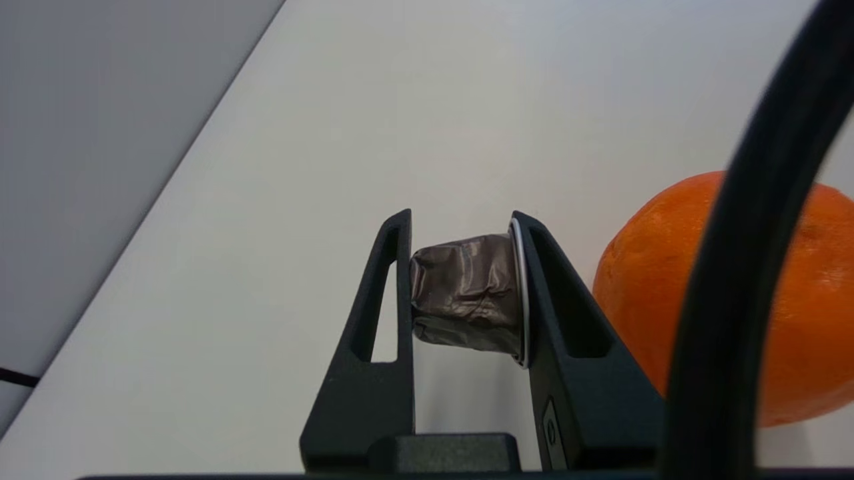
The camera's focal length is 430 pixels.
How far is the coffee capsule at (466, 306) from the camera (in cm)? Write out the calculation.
True span ≈ 3.6 cm
Opposite edges: (462, 240), (470, 348)
Span in pixels = √((470 - 462)² + (348 - 240)²) = 108 px
Depth = focal length · true span / span in pixels = 430 · 3.6 / 108 = 14.3 cm
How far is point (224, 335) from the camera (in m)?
0.182
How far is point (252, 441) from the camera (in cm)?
16.0
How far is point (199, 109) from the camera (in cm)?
24.2
